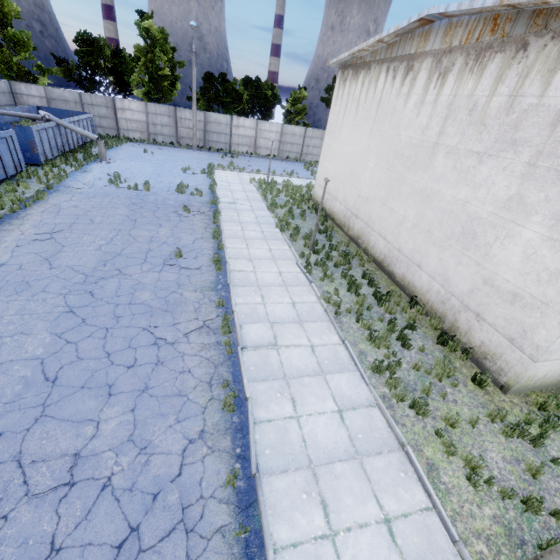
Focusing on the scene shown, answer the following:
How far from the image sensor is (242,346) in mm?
7387

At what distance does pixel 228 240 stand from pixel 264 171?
52.7 feet

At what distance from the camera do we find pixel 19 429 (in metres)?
5.07

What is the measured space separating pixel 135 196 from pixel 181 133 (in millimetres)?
18801

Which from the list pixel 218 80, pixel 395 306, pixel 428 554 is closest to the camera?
pixel 428 554

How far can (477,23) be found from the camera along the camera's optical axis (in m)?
8.24

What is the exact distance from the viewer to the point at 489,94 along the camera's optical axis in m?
7.89

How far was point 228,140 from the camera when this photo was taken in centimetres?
3219

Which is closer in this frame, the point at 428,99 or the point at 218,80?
the point at 428,99

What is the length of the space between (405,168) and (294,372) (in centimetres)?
915

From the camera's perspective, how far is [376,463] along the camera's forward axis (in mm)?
5496

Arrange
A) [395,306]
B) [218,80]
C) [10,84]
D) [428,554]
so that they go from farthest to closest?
[218,80] > [10,84] > [395,306] > [428,554]

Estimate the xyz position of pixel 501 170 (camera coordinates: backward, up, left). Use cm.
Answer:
(-757, 297, -599)

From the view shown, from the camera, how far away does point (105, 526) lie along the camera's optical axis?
13.6 ft

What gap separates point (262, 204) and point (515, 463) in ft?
53.4

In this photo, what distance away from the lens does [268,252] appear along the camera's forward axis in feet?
41.0

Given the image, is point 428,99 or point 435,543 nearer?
point 435,543

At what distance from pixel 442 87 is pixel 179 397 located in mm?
12310

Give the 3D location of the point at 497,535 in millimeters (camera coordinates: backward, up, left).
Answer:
(-4793, -4366, -3722)

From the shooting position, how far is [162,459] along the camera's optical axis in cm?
500

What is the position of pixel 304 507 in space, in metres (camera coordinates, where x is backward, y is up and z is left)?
(-4.72, -3.83, -0.41)

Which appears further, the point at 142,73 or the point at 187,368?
the point at 142,73

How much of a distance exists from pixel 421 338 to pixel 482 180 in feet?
16.4
